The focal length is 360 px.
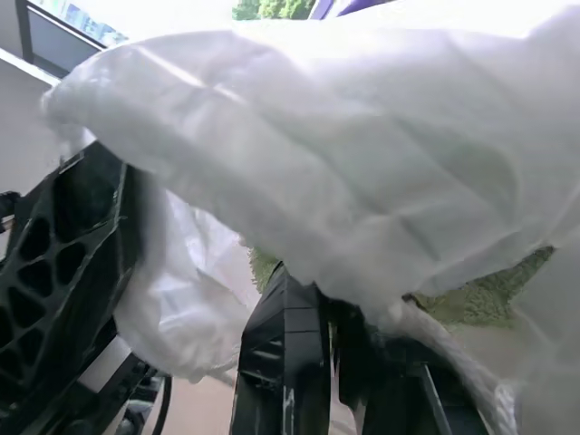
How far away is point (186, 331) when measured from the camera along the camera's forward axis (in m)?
0.099

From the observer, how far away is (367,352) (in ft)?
0.197

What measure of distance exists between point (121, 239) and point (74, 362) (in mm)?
34

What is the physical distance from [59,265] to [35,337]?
1.7cm

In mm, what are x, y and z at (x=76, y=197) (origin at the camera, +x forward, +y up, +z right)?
(75, 4, -44)

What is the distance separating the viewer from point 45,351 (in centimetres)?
7.6

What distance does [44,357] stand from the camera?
0.253 feet

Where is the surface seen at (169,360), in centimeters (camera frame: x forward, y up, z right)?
(10.0, -4.0, -3.2)

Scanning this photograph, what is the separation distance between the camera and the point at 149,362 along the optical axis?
99 millimetres

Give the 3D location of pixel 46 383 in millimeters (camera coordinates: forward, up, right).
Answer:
(80, -38, -54)

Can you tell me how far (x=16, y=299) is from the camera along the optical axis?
0.074 m

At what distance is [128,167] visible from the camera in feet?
0.244

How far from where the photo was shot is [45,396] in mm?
81

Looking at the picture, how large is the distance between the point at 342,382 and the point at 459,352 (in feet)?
0.069

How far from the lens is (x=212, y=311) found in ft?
0.331

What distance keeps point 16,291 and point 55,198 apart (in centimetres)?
2.1
